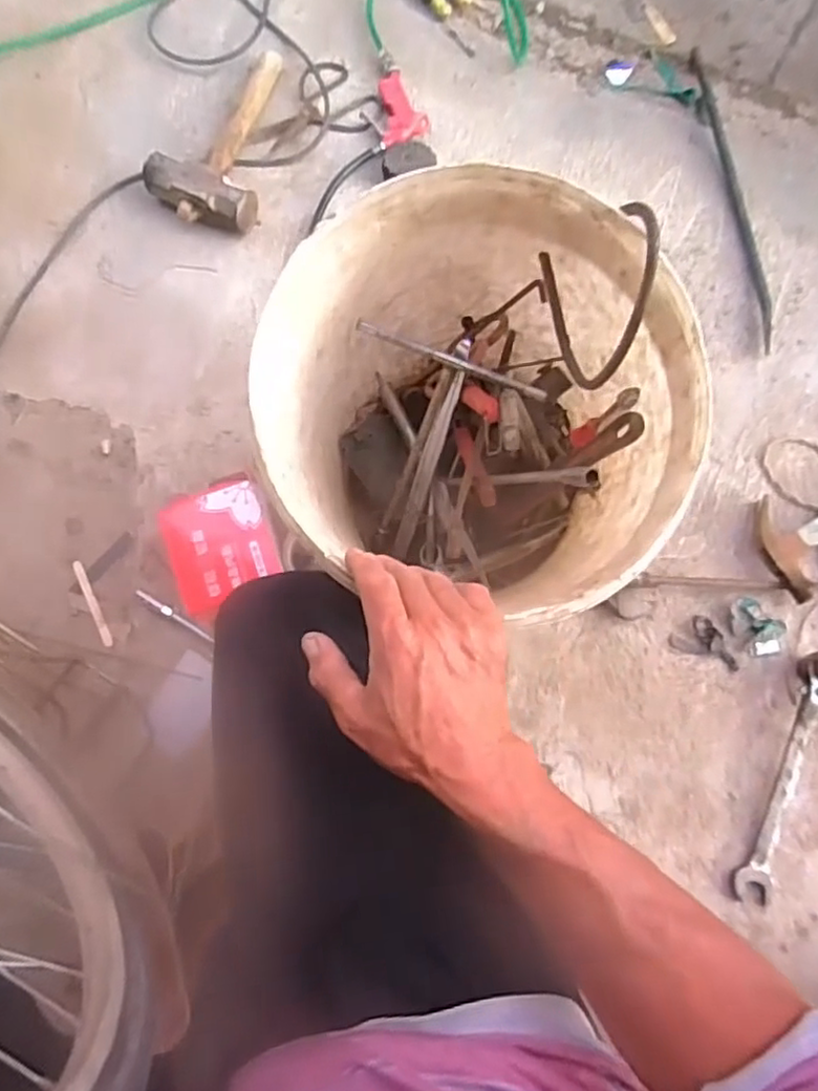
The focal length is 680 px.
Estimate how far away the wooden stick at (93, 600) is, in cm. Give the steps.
Opposite edges: (74, 560), (110, 649)
Actual size ≈ 11.1 cm
Size in pixels = √((110 - 74)² + (649 - 560)²) = 96 px
Distance from the camera = focal length × actual size / size in pixels = 680 × 11.1 / 96 = 78.6 cm
